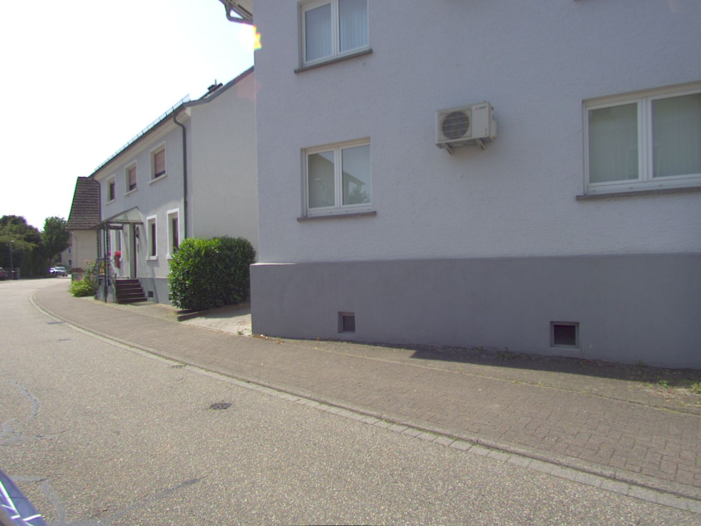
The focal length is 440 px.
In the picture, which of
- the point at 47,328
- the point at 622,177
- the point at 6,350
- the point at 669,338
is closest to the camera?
the point at 669,338

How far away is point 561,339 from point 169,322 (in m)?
8.92

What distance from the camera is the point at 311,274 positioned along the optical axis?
8.07 metres

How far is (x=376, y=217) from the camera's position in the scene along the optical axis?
24.9 ft

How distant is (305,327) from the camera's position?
814 cm

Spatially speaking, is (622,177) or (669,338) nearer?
(669,338)

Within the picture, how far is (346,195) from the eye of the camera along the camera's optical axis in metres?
8.34

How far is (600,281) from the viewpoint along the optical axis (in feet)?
19.7

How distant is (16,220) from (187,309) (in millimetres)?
72875

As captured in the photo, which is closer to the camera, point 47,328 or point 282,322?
point 282,322

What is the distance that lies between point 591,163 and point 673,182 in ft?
3.28

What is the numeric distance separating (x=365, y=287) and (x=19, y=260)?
68.4 m

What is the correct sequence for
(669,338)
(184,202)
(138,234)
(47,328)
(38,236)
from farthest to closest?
(38,236) → (138,234) → (184,202) → (47,328) → (669,338)

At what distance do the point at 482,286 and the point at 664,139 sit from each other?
3.16m

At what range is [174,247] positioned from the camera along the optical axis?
12.7 metres

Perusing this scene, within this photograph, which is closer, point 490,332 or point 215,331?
point 490,332

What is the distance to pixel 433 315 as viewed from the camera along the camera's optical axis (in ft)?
23.0

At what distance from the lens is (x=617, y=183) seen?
6.11m

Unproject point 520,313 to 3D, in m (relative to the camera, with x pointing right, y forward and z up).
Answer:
(2.49, 6.45, -0.72)

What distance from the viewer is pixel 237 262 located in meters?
13.2

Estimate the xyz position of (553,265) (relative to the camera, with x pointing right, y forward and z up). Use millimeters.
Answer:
(2864, 6237, -34)

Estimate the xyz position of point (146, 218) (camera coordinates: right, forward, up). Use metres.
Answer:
(-7.88, 16.73, 1.65)

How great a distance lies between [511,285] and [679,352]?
2138mm
